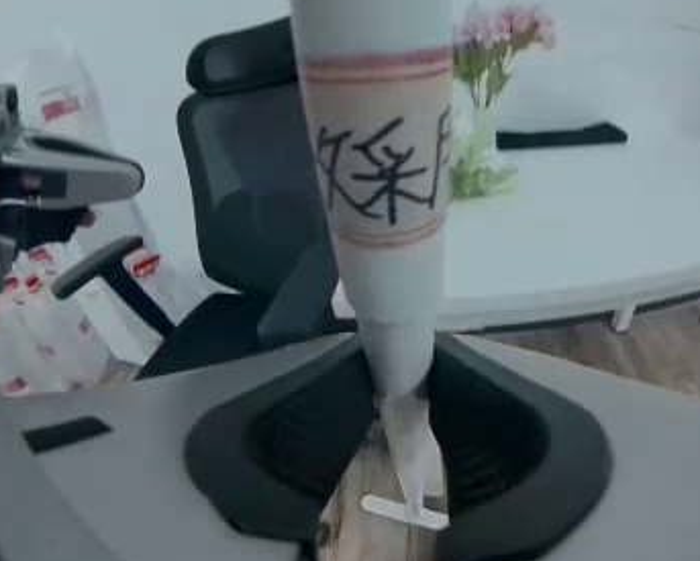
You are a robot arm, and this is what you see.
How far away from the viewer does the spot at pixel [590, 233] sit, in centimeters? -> Roughly 32.0 cm.
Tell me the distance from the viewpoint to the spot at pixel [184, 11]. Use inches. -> Roughly 25.0 in.
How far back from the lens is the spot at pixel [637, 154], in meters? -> Roughly 0.466 m.
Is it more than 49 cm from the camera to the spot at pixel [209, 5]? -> Yes.
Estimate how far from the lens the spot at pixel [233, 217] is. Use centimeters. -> Roughly 80.6 cm.
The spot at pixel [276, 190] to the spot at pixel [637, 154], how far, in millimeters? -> Roughly 873 mm.
